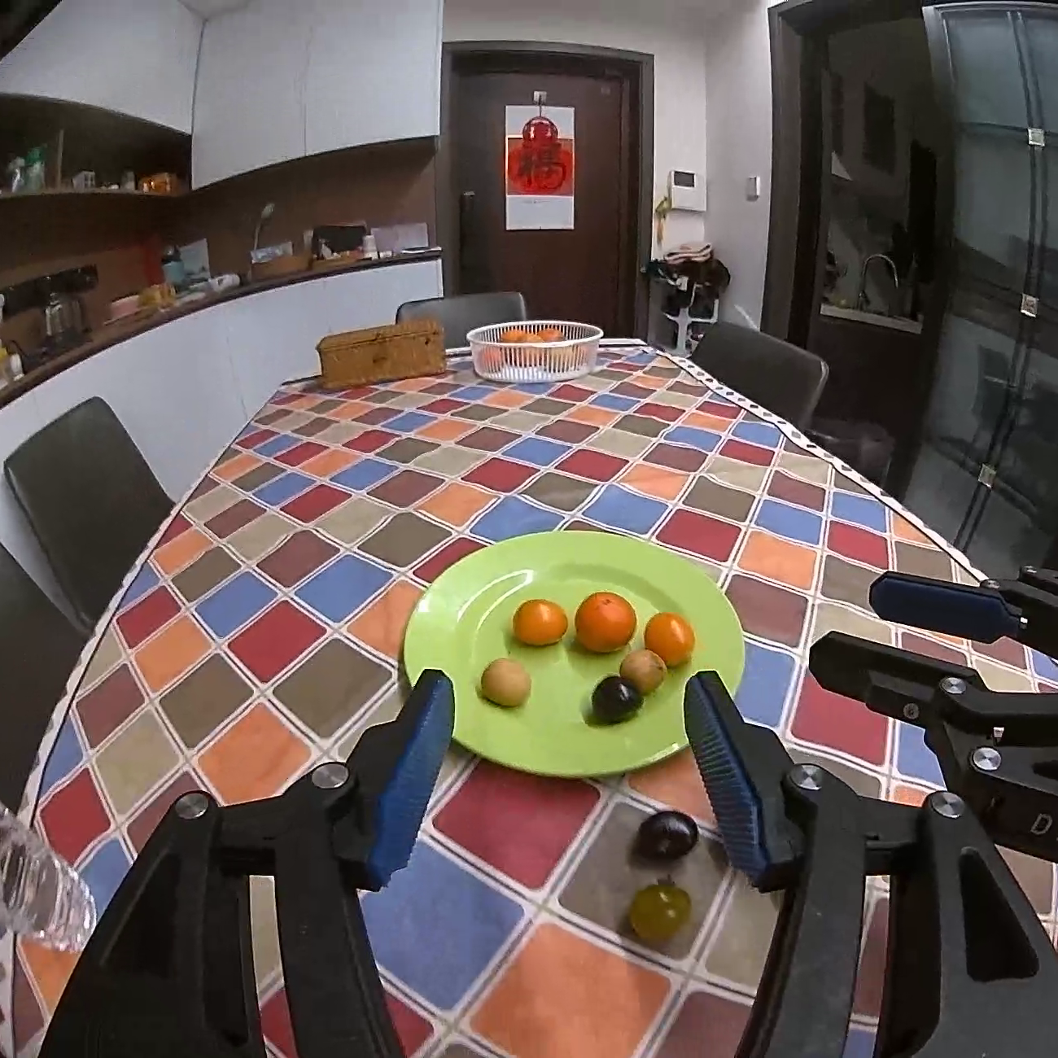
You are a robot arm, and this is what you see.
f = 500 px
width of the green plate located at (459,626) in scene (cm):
21.1
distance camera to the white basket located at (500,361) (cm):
84.4
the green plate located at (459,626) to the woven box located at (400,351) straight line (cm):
73.3
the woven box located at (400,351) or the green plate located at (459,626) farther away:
woven box
